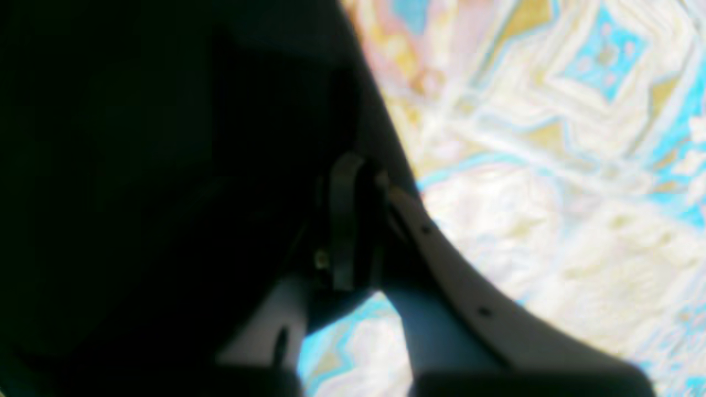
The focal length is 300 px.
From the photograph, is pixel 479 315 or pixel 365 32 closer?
pixel 479 315

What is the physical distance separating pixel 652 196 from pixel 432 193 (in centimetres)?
10.3

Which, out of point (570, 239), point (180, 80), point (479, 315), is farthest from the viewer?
point (570, 239)

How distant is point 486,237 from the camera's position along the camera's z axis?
0.441 feet

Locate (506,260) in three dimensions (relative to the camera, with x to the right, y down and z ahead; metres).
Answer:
(0.071, 0.029, 0.140)

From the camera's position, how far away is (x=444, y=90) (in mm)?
111

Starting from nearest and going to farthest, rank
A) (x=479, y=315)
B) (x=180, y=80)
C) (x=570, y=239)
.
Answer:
(x=479, y=315)
(x=180, y=80)
(x=570, y=239)

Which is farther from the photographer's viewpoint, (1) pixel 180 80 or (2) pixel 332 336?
(2) pixel 332 336

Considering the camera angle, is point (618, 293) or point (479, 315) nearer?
point (479, 315)

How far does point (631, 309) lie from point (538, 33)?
0.15 metres

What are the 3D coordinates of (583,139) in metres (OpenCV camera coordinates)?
(0.093, -0.024, 0.122)

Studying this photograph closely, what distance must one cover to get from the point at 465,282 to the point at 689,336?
0.22m

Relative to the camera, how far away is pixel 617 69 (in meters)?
0.12

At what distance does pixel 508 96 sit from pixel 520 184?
3.7 centimetres

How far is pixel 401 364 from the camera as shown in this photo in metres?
0.16

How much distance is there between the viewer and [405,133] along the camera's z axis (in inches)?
4.56

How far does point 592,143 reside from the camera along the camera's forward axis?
123 mm

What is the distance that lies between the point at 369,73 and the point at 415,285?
0.07 metres

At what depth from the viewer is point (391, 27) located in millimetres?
104

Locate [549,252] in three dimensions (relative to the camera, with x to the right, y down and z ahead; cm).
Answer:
(9.1, 2.5, 14.0)

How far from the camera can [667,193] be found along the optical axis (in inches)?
5.33

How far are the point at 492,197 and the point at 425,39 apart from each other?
0.07 meters

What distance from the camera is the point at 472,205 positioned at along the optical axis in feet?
0.42
